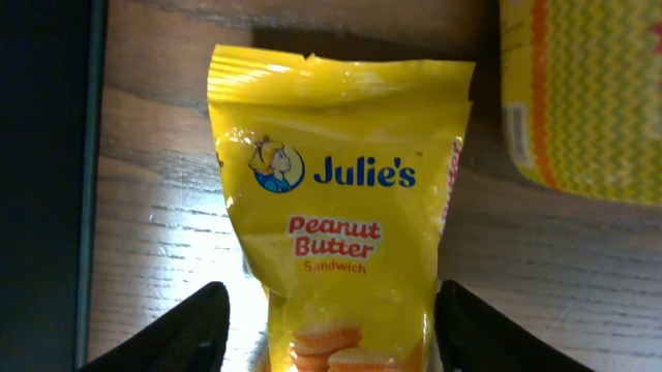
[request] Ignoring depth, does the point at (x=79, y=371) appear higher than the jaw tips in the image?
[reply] no
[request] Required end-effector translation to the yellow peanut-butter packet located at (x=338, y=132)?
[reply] 0.1 in right, 2.0 in up and 0.2 in forward
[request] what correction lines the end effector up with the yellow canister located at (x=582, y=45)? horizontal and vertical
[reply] 1.5 in right and 2.7 in up
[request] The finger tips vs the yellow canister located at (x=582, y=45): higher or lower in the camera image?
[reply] lower
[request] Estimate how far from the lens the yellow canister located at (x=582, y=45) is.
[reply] 2.0 in
